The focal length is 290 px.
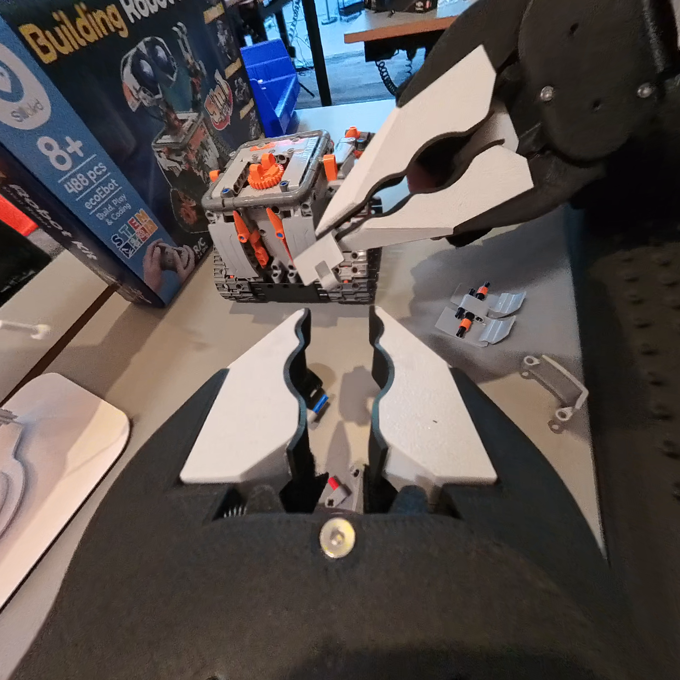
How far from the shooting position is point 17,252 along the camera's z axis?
1038mm

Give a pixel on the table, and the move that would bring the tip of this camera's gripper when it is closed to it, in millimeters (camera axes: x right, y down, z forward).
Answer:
[165, 353], offset (-179, 29, 142)

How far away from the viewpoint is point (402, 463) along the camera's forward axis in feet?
0.219

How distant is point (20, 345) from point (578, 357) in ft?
1.901

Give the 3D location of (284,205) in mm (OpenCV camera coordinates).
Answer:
(-40, -97, 206)

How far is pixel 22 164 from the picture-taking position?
20.0 centimetres

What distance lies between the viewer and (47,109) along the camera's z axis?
0.678ft

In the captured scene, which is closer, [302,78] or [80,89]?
[80,89]

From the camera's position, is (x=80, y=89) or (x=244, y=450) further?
(x=80, y=89)

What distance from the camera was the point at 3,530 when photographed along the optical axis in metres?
0.216

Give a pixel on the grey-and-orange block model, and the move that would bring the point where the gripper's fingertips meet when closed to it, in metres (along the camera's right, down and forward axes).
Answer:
(272,206), offset (-0.049, -0.081, 0.055)

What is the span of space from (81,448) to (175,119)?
0.333m

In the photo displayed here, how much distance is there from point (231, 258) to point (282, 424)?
0.208 m

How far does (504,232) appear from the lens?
11.65 inches

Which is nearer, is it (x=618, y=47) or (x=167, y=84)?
(x=618, y=47)

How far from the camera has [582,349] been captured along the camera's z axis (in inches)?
8.40

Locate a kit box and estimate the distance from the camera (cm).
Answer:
(110, 147), 24.8 cm

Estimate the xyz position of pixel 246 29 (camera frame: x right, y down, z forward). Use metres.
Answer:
(-0.727, -2.417, 2.221)

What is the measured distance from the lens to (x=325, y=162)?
213mm

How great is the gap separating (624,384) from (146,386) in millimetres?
379
